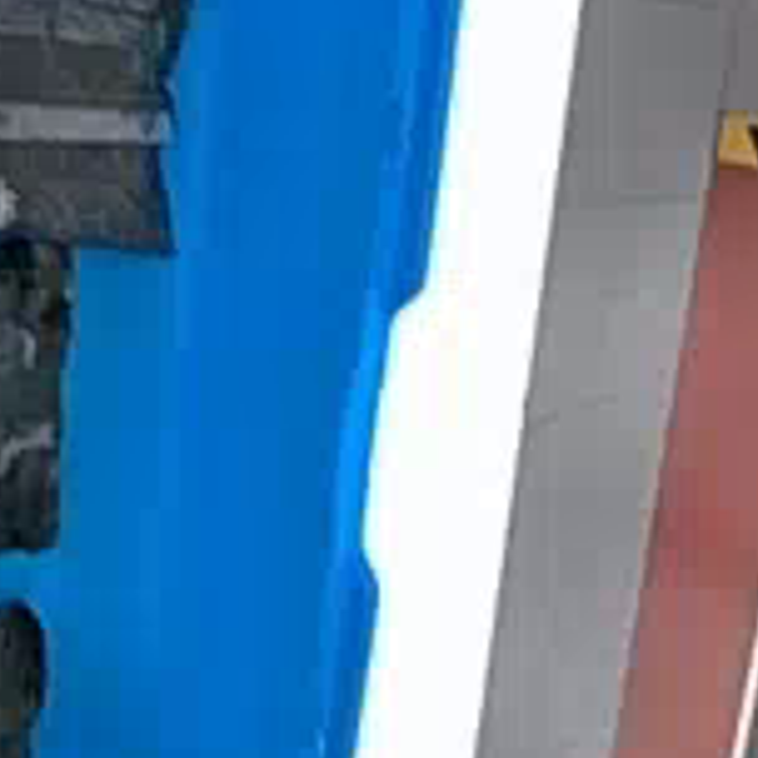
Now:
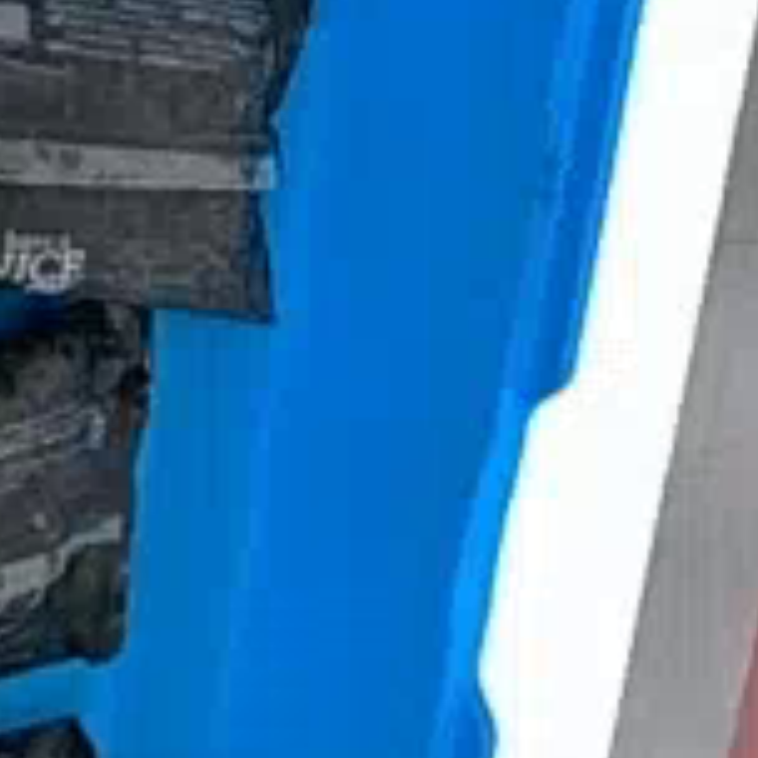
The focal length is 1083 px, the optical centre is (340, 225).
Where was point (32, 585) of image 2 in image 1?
out of view
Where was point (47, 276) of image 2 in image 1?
out of view
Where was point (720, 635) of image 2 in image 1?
[608, 578]
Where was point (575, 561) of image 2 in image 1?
[449, 469]
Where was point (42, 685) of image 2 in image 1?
out of view
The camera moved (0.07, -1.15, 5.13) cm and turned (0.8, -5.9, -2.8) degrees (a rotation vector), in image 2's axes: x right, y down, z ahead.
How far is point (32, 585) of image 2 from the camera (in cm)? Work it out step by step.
Match in image 1: out of view, so can't triangulate
Depth by eye: about 22.6 cm
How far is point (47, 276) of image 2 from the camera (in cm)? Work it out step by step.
Match in image 1: out of view, so can't triangulate
Depth by eye: about 20.6 cm
